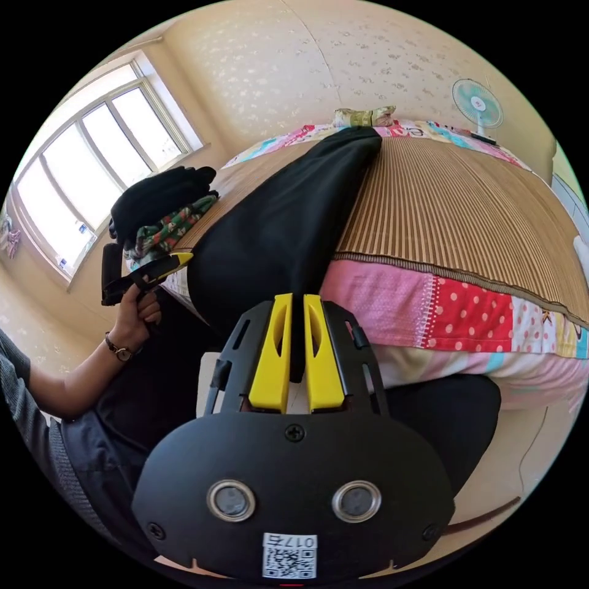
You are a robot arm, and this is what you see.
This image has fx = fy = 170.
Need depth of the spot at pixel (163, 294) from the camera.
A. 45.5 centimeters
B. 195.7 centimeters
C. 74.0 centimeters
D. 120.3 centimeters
A. 45.5 centimeters
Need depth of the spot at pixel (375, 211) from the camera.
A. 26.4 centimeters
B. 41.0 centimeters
A. 26.4 centimeters
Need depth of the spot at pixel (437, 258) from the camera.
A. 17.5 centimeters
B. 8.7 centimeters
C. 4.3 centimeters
A. 17.5 centimeters
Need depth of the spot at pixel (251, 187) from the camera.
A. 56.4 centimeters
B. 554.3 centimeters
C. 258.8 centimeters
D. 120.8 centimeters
A. 56.4 centimeters
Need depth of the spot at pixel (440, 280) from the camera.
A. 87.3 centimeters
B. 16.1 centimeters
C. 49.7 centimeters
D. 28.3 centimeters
B. 16.1 centimeters
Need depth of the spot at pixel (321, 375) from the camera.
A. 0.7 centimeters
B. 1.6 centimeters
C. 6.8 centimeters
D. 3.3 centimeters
C. 6.8 centimeters
